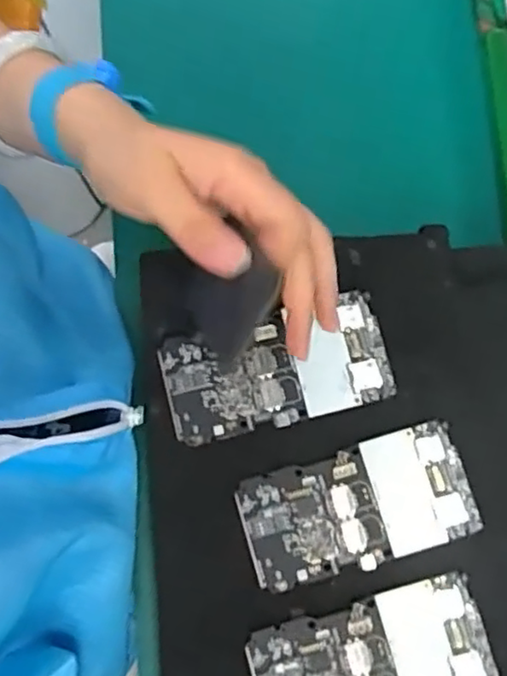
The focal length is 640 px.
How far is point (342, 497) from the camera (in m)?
0.360
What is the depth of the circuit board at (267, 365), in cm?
37.1
